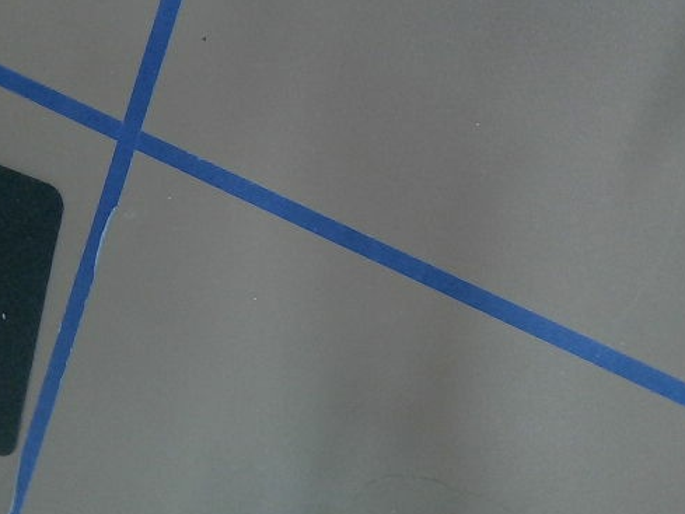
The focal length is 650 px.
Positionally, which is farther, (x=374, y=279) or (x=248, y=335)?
(x=248, y=335)

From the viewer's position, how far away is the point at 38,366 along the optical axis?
14.27 inches

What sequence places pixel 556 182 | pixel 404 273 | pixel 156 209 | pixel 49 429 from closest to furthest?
pixel 556 182, pixel 404 273, pixel 156 209, pixel 49 429

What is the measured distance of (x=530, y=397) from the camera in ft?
0.981

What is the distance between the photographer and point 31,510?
0.389 m

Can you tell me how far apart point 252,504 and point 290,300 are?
0.118 meters

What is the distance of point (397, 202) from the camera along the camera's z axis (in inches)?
11.50

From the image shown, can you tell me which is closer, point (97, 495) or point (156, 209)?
point (156, 209)

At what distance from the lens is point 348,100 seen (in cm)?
28.6

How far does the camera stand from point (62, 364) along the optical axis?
35.8 centimetres

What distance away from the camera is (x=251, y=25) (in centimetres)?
28.9

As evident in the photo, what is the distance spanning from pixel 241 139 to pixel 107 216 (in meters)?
0.084

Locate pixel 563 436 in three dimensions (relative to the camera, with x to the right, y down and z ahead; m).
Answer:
(0.103, 0.083, 0.300)

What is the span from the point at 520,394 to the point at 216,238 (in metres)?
0.162

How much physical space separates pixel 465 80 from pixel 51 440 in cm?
29.7

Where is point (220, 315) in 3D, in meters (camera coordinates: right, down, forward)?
(-0.061, 0.029, 0.328)

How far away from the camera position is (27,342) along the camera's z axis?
361 millimetres

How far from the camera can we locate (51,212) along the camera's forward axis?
337 mm

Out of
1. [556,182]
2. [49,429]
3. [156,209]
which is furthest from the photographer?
[49,429]

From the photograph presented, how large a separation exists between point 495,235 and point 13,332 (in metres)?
0.263

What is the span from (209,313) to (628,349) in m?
0.199

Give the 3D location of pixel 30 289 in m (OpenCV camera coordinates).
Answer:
(-0.166, 0.017, 0.351)

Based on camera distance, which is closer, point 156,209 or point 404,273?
point 404,273
